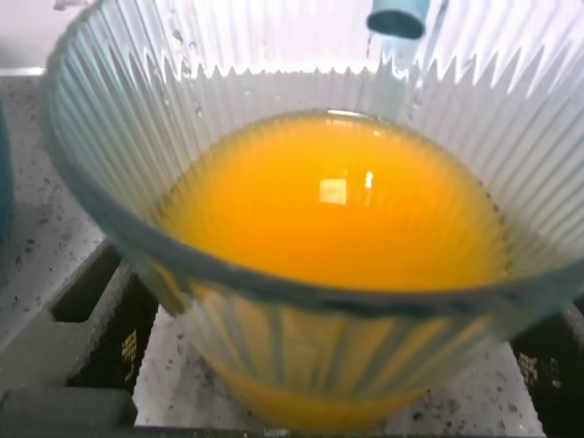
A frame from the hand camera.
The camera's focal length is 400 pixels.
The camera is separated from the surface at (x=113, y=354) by 8cm.
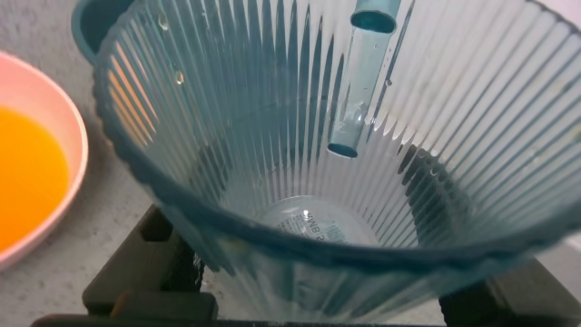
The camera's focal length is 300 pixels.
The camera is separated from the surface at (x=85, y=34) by 20cm.
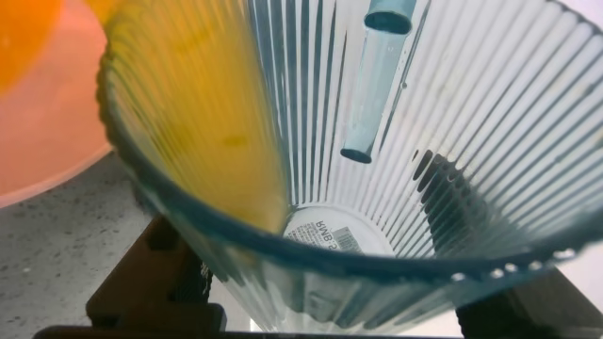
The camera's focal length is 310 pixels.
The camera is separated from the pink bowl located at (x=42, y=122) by 9cm.
